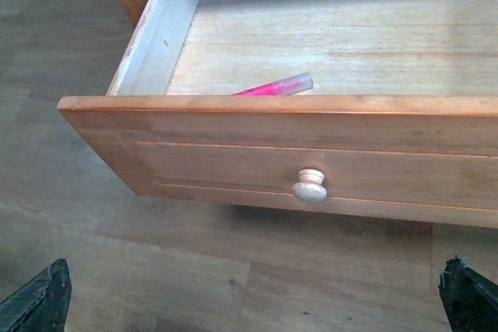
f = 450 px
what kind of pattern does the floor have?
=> wood-grain planks
Project the fingertip-to-open drawer near (323, 105) vector onto the approach axis: how long is it, in millimeters? Return JSON.
=> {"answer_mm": 170}
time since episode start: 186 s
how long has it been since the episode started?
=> 186 seconds
My fingers vs the open drawer near (323, 105): how far apart, left to right, in millimeters? Return JSON. Positive means right.
=> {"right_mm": 58}
How much left-right adjustment before the fingers are lined up with the round knob near (308, 186), in millimeters? Return JSON. Count right as positive.
=> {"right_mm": 60}
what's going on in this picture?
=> a wooden drawer is pulled open over a grey-brown floor, with a bright pink item inside and dark gripper tips at the bottom corners.
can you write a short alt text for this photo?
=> an open wooden drawer with a pink pen-like item inside, seen from above.
What is the forward (approach-axis) distance from the jaw tips to the round knob near (308, 186), in millimeters? Return JSON.
=> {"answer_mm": 190}
